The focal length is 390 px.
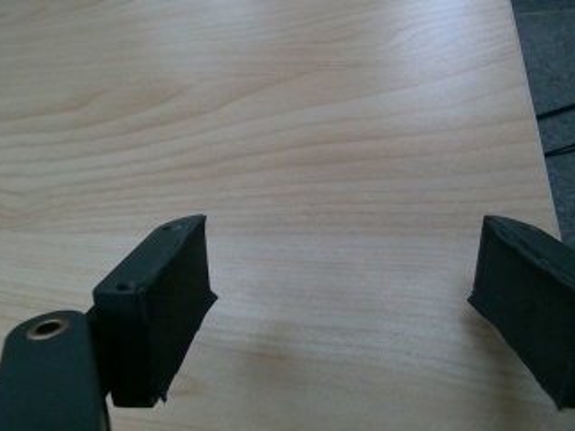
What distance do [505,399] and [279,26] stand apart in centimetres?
19.1

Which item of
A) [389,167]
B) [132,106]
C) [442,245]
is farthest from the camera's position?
[132,106]

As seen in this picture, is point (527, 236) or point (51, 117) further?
point (51, 117)

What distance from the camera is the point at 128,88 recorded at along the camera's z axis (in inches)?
8.16

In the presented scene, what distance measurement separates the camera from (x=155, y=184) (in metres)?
0.165

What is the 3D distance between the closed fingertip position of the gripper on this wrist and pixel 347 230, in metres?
0.020

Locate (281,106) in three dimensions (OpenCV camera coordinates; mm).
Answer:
(-2, -48, 171)

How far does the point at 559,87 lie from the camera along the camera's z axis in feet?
3.311

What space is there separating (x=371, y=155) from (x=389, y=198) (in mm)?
21

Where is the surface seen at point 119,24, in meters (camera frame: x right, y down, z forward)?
(-0.104, -0.119, 0.248)

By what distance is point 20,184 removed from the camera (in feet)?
0.615

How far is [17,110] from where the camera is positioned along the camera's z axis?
0.223m

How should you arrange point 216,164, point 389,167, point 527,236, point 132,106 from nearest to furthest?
point 527,236 < point 389,167 < point 216,164 < point 132,106

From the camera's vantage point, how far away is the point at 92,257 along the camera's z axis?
0.501 ft

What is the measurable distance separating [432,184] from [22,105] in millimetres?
224

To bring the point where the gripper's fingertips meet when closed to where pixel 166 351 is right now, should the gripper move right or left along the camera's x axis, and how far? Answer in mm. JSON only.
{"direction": "left", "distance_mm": 39}

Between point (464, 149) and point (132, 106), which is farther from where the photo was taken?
point (132, 106)

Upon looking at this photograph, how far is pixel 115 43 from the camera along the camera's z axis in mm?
236

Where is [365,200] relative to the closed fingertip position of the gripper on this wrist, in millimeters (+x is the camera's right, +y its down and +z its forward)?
(12, -12, 24)

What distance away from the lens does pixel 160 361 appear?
0.074 metres

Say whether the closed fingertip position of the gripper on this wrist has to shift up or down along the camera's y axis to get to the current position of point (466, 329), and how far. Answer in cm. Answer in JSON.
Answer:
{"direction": "down", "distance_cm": 2.5}

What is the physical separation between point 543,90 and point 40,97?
1183mm

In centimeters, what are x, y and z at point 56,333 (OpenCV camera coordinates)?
(-3.7, 1.9, 6.5)

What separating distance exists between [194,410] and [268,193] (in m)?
0.076

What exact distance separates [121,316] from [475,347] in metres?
0.088

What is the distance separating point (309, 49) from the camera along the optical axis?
0.615 ft

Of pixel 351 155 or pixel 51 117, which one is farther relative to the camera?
pixel 51 117
